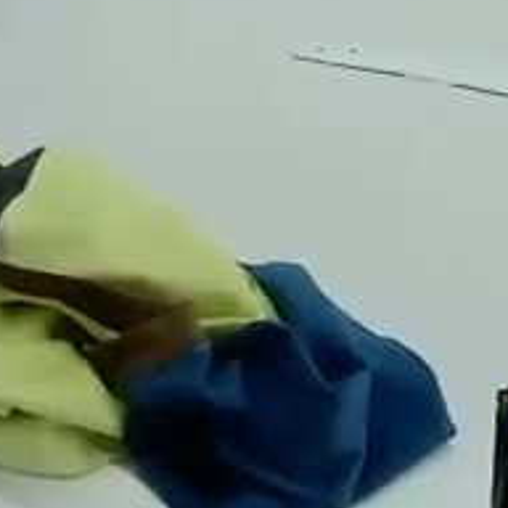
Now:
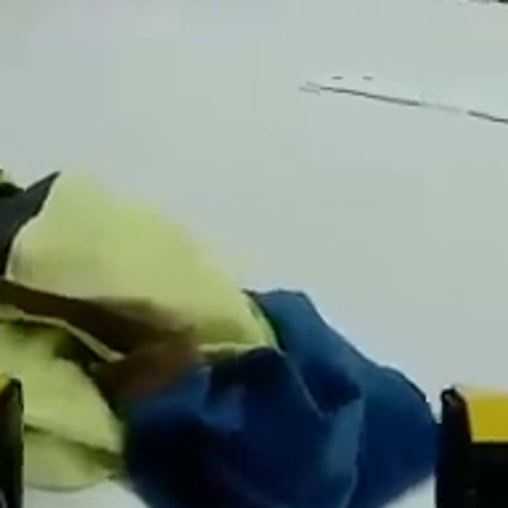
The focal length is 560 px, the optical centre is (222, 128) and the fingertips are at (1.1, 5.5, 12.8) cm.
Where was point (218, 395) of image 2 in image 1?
[218, 371]
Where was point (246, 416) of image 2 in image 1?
[247, 392]
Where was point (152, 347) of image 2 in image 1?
[147, 325]
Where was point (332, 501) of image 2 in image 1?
[341, 476]
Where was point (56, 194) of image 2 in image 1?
[42, 170]
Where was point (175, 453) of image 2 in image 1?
[179, 433]
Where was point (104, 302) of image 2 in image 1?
[97, 280]
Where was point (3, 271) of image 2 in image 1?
out of view
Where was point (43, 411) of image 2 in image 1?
[36, 395]
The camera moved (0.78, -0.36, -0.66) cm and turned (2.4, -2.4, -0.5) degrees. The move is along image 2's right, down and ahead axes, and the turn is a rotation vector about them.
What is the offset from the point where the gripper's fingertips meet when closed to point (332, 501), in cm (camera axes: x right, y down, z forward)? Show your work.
In image 1: (341, 476)
Lens distortion: noticeable, but triangulation still works here
Without the rotation = (341, 476) rotated by (-2.4, 2.4, 0.5) degrees = (366, 514)
Shift in x = 366 − 332 = 34 px
Pixels from centre = 366 − 222 = 144 px
Depth = (focal length × move right − pixels from centre × move ahead) ÷ shift = (560 × 0.78 − 144 × (-0.66)) ÷ 34 = (436.8 − (-95.04)) ÷ 34 = 531.84 ÷ 34 = 15.6 cm
Right of the camera ≈ 3.7 cm
Down from the camera ≈ 12.6 cm
From the fingertips = (right, down, depth) − fingertips = (3.7, 12.6, 15.6) − (1.1, 5.5, 12.8) = (2.6, 7.1, 2.8) cm
Between the fingers? no
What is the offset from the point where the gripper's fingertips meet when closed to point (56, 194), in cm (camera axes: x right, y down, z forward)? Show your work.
In image 1: (42, 170)
Lens distortion: small
Without the rotation = (42, 170) rotated by (-2.4, 2.4, 0.5) degrees = (66, 192)
Shift in x = 66 − 56 = 10 px
Pixels from centre = 66 − 222 = -156 px
Depth = (focal length × move right − pixels from centre × move ahead) ÷ shift = (560 × 0.78 − (-156) × (-0.66)) ÷ 10 = (436.8 − 102.96) ÷ 10 = 333.84 ÷ 10 = 33.4 cm
Right of the camera ≈ -10.2 cm
Down from the camera ≈ 4.1 cm
From the fingertips = (right, down, depth) − fingertips = (-10.2, 4.1, 33.4) − (1.1, 5.5, 12.8) = (-11.3, -1.4, 20.6) cm
Between the fingers? no
